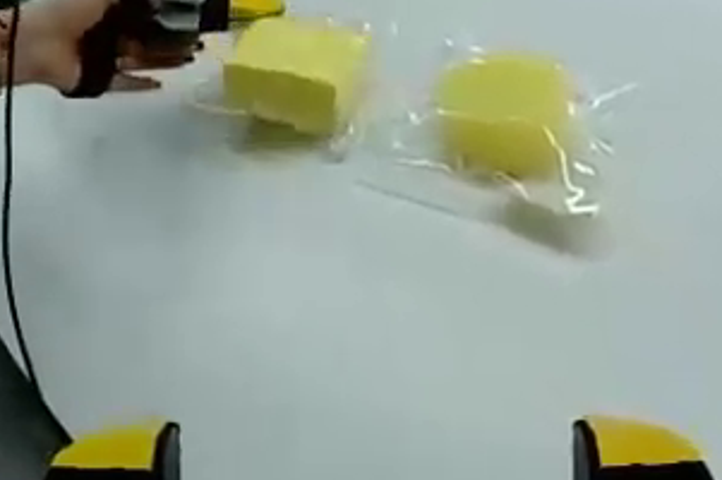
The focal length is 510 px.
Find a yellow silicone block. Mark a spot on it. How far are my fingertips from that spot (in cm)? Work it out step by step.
Where the fingertips would meet: at (417, 412), depth ~ 12.8 cm
Yellow silicone block: at (293, 70), depth ~ 33.5 cm
Forward = object depth - fingertip depth = 33.5 - 12.8 = 20.7 cm
Right of the fingertips ~ -6.7 cm
Down from the fingertips ~ -14.7 cm
Total distance = sqrt(forward**2 + right**2 + down**2) = sqrt(20.7**2 + (-6.7)**2 + (-14.7)**2) = 26.3 cm
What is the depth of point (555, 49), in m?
0.364
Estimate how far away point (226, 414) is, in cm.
22.7
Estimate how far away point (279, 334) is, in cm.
25.2
